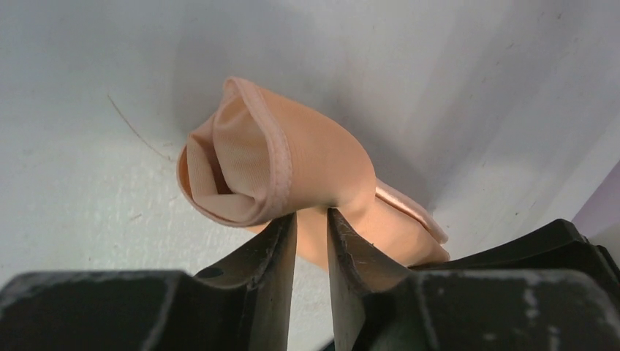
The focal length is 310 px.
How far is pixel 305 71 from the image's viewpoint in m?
0.154

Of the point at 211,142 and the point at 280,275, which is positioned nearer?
the point at 280,275

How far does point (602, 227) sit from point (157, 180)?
0.888m

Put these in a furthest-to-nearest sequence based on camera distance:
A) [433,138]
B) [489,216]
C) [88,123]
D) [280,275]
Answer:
1. [489,216]
2. [433,138]
3. [88,123]
4. [280,275]

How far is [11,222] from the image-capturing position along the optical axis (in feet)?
0.397

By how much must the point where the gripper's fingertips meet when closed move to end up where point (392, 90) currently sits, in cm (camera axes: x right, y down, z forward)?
(5.1, -7.1, 4.3)

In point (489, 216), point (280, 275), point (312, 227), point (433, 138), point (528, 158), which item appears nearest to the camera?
point (280, 275)

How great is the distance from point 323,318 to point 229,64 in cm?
25.4

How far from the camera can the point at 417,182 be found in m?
0.265

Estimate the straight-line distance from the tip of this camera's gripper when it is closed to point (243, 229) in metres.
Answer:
0.056

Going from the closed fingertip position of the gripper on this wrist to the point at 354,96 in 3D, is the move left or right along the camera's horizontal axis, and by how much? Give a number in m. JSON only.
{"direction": "right", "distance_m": 0.026}

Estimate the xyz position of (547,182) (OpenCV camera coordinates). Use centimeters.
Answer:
(34.9, 0.8, 45.9)

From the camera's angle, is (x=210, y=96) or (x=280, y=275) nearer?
(x=280, y=275)

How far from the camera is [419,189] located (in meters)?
0.272

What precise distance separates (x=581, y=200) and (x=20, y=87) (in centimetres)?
85.8

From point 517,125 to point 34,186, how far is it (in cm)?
36.8

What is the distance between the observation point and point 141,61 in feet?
0.381

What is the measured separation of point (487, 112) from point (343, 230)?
0.222 metres

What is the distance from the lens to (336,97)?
0.173 metres

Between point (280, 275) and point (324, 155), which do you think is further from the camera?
point (324, 155)

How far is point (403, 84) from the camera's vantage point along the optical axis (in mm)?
195

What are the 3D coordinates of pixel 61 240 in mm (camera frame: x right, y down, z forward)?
(-108, 28, 134)

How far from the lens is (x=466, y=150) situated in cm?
28.1

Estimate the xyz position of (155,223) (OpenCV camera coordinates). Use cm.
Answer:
(-7.7, 2.3, 15.4)

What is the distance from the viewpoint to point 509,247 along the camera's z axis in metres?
0.231

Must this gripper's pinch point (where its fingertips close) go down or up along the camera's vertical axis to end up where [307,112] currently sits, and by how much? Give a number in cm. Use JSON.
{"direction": "up", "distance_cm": 4.5}

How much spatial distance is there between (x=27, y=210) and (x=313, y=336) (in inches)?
10.42
